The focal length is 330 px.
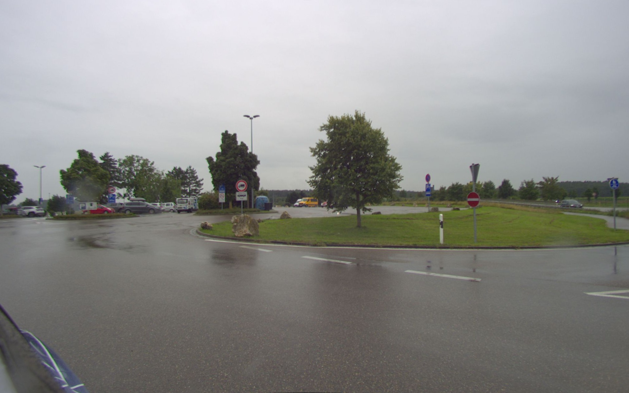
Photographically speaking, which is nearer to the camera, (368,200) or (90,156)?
(368,200)

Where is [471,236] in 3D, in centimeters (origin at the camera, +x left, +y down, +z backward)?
(-729, 179, -1474)

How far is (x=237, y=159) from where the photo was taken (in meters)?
31.2

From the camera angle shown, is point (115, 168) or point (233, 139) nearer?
point (233, 139)

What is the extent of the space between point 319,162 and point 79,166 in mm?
27339

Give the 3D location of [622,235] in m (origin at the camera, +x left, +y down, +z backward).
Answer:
(-15.15, 1.91, -15.83)

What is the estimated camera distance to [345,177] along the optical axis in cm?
1465

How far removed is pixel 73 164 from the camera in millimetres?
31837

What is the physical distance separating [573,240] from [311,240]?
11784 mm

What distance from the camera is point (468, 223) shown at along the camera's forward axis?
19.8 m

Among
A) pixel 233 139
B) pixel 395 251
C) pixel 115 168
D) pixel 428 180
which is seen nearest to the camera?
pixel 395 251

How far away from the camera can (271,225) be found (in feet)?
59.1

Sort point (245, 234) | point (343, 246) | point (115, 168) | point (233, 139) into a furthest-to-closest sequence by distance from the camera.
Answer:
1. point (115, 168)
2. point (233, 139)
3. point (245, 234)
4. point (343, 246)

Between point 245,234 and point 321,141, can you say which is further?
point 321,141

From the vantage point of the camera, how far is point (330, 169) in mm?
16055

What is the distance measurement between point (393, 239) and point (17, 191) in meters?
51.4

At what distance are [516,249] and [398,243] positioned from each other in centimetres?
389

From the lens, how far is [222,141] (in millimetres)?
31919

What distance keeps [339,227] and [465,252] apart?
300 inches

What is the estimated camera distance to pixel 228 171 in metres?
30.5

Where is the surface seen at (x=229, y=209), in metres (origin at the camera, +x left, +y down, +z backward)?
(7.94, 1.32, -32.35)

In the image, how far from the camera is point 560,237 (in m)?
14.8

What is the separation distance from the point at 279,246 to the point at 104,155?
81.0 meters
